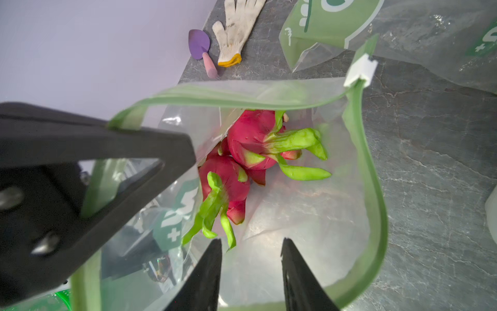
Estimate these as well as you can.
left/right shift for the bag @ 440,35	Right by 22 cm
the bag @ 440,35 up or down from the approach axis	Up
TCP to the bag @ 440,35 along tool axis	17 cm
